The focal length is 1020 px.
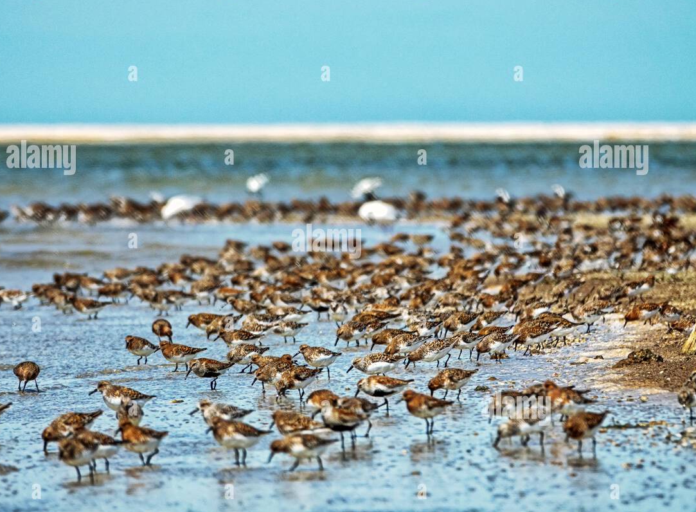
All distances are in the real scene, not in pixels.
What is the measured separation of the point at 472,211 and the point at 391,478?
80.4 feet

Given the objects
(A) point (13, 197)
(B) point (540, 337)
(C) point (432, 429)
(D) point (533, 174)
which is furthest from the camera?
(D) point (533, 174)

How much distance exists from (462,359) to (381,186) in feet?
108

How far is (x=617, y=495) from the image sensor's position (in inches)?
275

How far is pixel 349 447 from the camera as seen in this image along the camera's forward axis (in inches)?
325

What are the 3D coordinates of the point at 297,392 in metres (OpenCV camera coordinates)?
(-0.51, 1.36, 10.21)

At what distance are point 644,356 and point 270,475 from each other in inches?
177

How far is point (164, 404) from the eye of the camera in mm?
9718

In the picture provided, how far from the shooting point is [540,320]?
11.5 meters

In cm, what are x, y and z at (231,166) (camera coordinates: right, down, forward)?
(-681, -522, 5942)

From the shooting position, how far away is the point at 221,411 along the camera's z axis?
856 cm

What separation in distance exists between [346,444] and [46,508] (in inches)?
97.6

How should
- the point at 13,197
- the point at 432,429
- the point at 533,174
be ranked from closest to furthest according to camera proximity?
1. the point at 432,429
2. the point at 13,197
3. the point at 533,174

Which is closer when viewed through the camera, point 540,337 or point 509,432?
point 509,432

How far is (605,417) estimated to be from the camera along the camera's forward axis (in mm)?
8191

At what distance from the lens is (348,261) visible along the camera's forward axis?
19177 millimetres

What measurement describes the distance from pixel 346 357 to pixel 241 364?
1219 mm

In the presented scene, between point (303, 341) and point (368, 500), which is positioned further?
point (303, 341)

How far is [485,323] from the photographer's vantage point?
12645 mm

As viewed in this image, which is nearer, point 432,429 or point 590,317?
point 432,429

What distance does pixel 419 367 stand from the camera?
11072mm

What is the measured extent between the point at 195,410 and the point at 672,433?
4080mm

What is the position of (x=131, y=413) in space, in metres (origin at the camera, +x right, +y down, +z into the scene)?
(-1.88, 1.36, 8.79)
